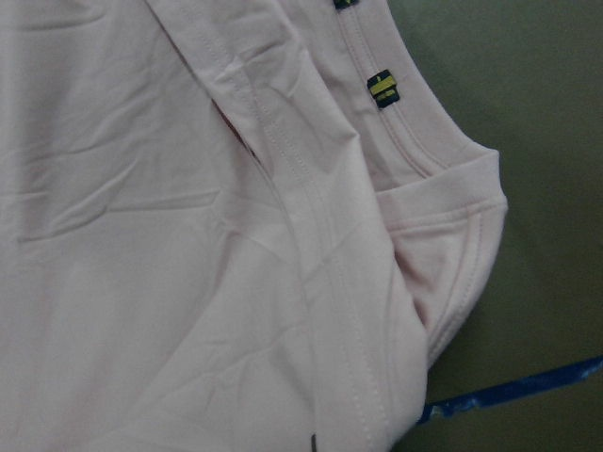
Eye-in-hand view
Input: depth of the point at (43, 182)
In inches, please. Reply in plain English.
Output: Roughly 9.8 inches from the viewpoint.
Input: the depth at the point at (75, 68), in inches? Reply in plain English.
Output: That's 9.4 inches.
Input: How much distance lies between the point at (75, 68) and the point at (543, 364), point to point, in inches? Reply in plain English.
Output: Approximately 11.5 inches.
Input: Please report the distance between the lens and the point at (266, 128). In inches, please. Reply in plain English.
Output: Roughly 8.9 inches from the viewpoint.
